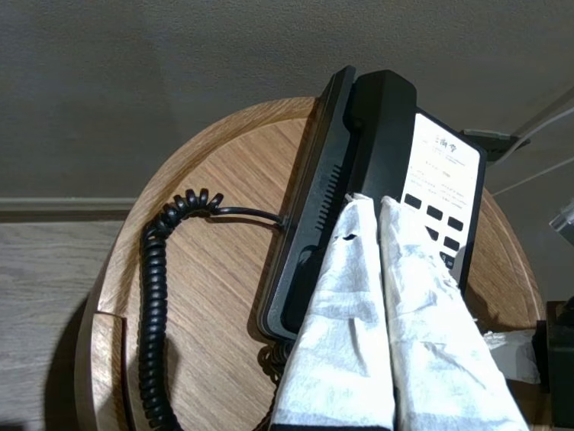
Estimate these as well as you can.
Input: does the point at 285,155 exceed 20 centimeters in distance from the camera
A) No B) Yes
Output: B
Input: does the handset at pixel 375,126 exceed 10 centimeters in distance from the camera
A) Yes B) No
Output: A
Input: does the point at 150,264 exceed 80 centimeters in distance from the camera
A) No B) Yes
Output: A
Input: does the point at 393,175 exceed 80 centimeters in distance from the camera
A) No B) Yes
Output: A
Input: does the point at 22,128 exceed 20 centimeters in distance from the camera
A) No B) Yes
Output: B
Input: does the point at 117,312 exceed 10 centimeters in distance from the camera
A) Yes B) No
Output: A
